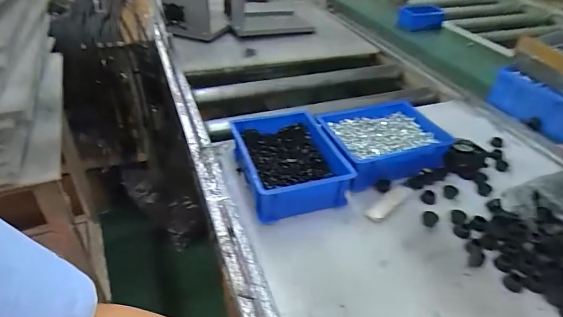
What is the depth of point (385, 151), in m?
0.62
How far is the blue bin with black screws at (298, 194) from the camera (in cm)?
59.6
